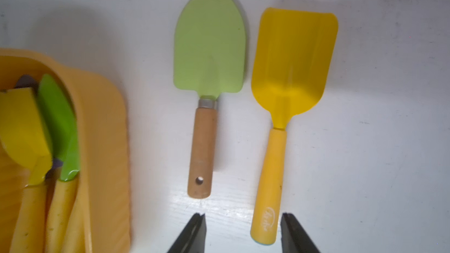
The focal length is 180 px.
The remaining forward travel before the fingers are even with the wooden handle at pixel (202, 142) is 81 mm.
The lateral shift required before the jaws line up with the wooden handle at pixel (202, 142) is 34 mm to the left.
